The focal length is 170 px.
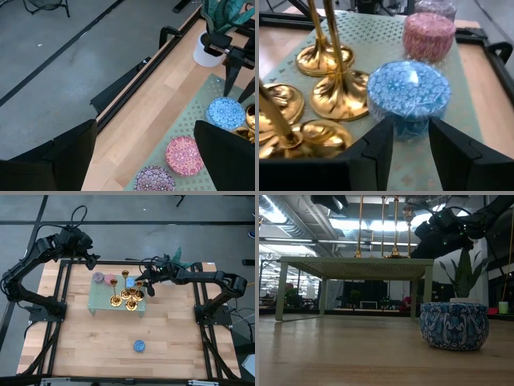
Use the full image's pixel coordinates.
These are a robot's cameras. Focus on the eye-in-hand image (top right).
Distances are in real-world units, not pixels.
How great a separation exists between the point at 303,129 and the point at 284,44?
46.1 centimetres

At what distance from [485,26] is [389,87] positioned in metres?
3.131

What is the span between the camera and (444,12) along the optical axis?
0.229 metres

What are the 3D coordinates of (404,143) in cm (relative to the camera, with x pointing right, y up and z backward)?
(1.4, -3.8, -13.5)

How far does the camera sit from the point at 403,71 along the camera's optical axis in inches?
5.58

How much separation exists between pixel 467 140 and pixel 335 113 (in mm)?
113

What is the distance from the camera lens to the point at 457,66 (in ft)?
0.692

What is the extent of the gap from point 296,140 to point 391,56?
0.499 feet

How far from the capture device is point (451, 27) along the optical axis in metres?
0.190

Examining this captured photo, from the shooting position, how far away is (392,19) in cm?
30.1

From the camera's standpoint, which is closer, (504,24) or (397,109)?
(397,109)

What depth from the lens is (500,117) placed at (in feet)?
1.044

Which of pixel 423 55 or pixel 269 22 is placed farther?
pixel 269 22

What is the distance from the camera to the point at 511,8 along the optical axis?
10.472 feet

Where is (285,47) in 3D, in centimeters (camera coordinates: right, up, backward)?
(-27.6, 13.2, -48.8)

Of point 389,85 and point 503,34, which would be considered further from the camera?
point 503,34

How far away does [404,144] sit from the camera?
0.135 metres

